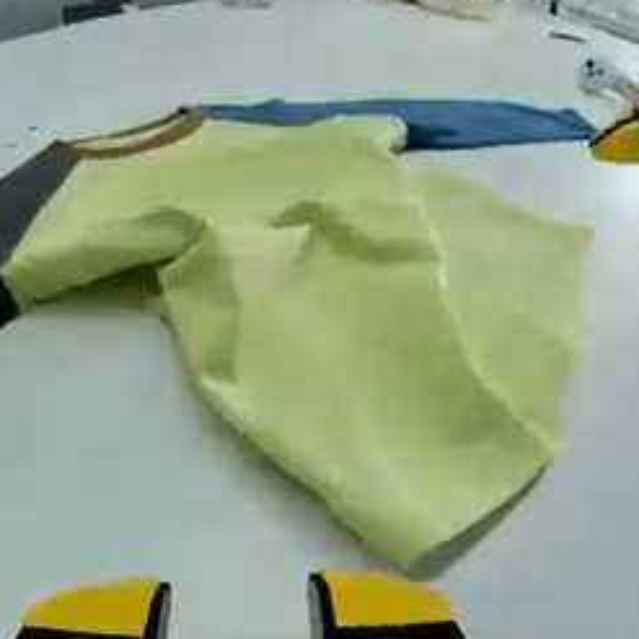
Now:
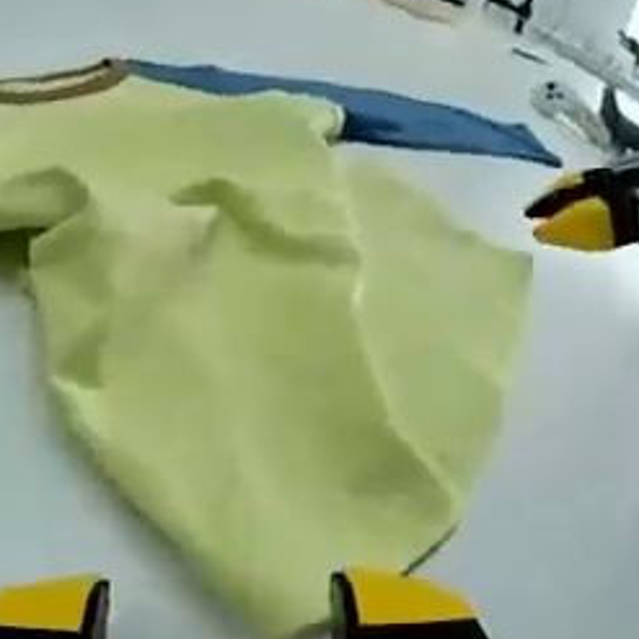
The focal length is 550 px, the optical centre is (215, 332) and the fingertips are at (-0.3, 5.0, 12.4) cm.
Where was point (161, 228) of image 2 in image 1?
[265, 248]
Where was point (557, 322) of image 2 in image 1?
[620, 280]
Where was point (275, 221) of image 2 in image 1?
[360, 230]
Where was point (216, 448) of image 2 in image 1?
[337, 421]
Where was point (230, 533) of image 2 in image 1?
[363, 485]
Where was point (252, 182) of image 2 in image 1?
[335, 200]
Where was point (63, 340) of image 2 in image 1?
[201, 349]
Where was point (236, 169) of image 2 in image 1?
[320, 190]
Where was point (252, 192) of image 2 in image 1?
[337, 209]
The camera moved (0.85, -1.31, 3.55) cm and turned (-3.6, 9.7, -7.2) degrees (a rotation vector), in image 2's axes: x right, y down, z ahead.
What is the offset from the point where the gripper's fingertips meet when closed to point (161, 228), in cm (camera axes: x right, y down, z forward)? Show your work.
In image 1: (265, 248)
Lens distortion: too large to triangulate
Depth ≈ 20.1 cm
Right of the camera = (x − centre x) × depth / focal length = (161 − 215) × 20.1 / 550 = -2.0 cm
Down from the camera = (y − centre y) × depth / focal length = (228 − 332) × 20.1 / 550 = -3.8 cm
Offset = (right, down, depth) − fingertips = (-2.0, -3.8, 20.1) − (-0.3, 5.0, 12.4) = (-1.7, -8.8, 7.7) cm
Between the fingers? no
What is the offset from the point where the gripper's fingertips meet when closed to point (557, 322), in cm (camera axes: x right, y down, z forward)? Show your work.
In image 1: (620, 280)
Lens distortion: too large to triangulate
Depth ≈ 26.4 cm
Right of the camera ≈ 19.1 cm
Down from the camera ≈ -0.6 cm
Offset = (right, down, depth) − fingertips = (19.1, -0.6, 26.4) − (-0.3, 5.0, 12.4) = (19.4, -5.6, 14.0) cm
Between the fingers? no
